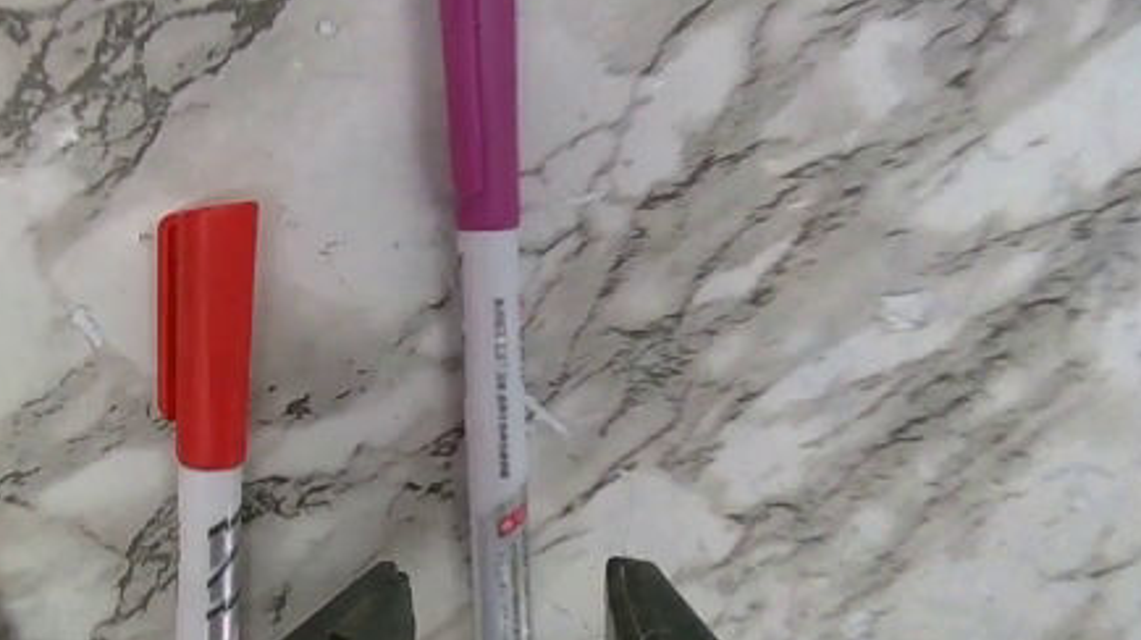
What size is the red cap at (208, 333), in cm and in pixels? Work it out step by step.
Physical size ≈ 4.0 cm
Edges: (208, 208), (208, 468)
Apparent size = 468 - 208 = 260 px
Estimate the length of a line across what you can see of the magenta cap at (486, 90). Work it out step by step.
Physical size ≈ 1.0 cm
Edges: (446, 91), (515, 90)
Apparent size = √((515 - 446)² + (91 - 90)²) = 69 px
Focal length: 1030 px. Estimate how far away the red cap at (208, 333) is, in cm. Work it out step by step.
Distance = focal length × physical size / apparent size = 1030 × 4.0 / 260 = 15.8 cm
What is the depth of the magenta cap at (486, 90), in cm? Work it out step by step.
Distance = focal length × physical size / apparent size = 1030 × 1.0 / 69 = 14.9 cm
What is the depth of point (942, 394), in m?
0.209
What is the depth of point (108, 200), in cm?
15.4
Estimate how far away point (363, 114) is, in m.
0.161
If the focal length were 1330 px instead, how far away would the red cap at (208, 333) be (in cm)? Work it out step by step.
Distance = focal length × physical size / apparent size = 1330 × 4.0 / 260 = 20.5 cm
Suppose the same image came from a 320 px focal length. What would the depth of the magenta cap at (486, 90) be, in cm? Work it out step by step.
Distance = focal length × physical size / apparent size = 320 × 1.0 / 69 = 4.6 cm
